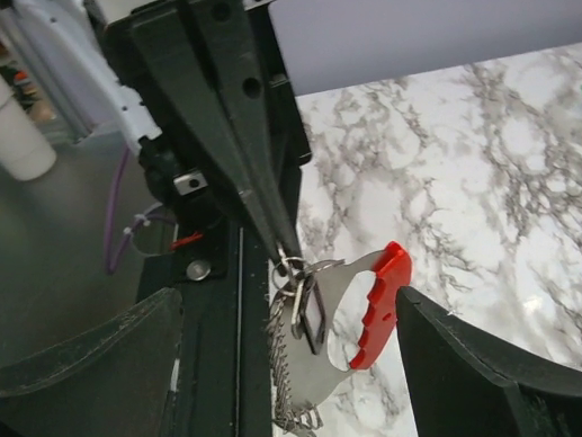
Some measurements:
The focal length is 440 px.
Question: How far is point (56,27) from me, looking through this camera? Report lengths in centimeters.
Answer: I'd estimate 45.9 centimeters.

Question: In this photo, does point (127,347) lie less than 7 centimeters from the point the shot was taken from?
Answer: Nope.

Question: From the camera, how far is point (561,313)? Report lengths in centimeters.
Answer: It's about 42.1 centimeters away.

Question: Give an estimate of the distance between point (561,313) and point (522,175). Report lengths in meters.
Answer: My estimate is 0.196 meters.

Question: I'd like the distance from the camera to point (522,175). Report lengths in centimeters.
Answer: Its depth is about 54.7 centimeters.

